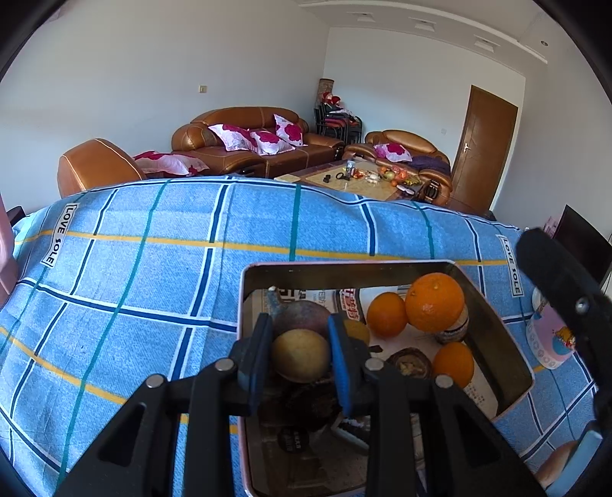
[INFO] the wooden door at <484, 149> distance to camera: 261.1cm
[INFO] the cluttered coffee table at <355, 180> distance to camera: 154.2cm
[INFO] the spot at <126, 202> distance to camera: 21.5cm
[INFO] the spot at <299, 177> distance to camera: 144.8cm
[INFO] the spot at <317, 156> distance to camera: 254.9cm
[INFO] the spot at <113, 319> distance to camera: 15.2cm
